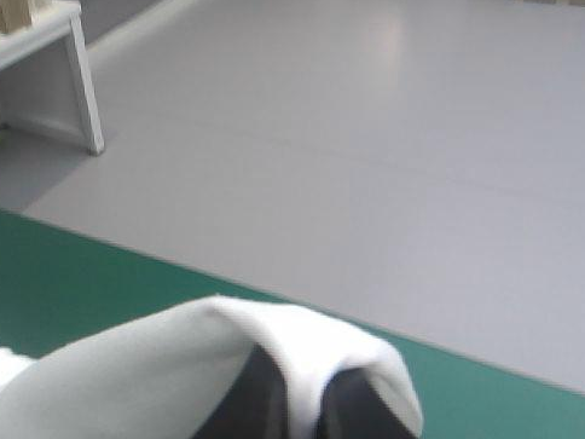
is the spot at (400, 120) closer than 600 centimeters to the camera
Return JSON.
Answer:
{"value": true}
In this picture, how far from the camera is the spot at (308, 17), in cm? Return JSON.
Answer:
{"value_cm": 382.3}
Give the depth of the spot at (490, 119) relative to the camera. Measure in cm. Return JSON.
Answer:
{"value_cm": 281.1}
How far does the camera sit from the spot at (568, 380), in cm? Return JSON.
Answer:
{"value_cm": 162.1}
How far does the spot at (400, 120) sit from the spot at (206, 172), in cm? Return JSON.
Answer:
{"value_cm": 96.9}
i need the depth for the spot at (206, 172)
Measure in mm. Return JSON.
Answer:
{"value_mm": 2433}
